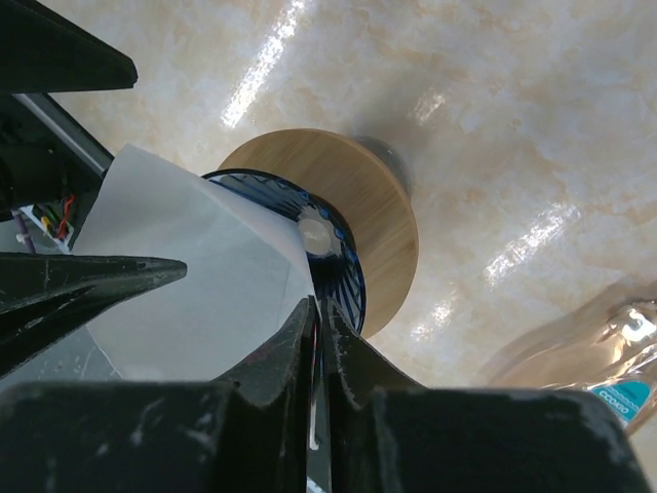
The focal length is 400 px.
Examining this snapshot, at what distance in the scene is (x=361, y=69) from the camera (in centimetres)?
30.6

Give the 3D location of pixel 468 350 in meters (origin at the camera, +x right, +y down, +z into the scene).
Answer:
(0.123, 0.088, 0.351)

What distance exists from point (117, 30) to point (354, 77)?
8.95 inches

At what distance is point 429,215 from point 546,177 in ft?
0.288

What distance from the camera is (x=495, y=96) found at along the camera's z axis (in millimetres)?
283

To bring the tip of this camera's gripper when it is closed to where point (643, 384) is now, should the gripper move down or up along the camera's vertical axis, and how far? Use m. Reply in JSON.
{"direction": "down", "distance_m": 0.069}

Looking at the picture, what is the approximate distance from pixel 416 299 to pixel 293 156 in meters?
0.203

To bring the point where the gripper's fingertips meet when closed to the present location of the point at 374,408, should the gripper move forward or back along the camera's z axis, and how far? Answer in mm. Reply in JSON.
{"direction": "back", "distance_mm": 116}

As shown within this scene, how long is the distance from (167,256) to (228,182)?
1.43 inches

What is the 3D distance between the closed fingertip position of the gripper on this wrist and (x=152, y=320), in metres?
0.068

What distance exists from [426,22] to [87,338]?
510 millimetres

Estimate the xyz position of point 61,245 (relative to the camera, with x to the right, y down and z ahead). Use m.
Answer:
(-0.313, -0.005, 0.466)

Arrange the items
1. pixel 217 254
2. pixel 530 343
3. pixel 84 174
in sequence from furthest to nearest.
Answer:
pixel 84 174 > pixel 530 343 > pixel 217 254

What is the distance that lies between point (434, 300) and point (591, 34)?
21.8 centimetres

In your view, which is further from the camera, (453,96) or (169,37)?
(169,37)

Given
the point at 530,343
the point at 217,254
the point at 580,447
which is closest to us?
the point at 580,447

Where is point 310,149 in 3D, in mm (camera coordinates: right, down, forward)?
(-9, -48, 192)

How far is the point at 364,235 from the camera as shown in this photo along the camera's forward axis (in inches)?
7.70

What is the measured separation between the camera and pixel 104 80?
16.9 centimetres

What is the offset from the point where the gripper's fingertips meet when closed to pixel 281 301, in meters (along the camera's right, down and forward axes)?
(-0.014, -0.001, 0.000)

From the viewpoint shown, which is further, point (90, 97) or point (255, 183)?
point (90, 97)

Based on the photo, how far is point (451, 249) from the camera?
328 mm

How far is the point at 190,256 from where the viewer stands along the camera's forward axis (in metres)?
0.150

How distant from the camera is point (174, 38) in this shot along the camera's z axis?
34.6cm

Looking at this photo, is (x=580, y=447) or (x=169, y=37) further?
(x=169, y=37)

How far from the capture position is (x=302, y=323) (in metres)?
0.112

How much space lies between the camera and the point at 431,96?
11.67 inches
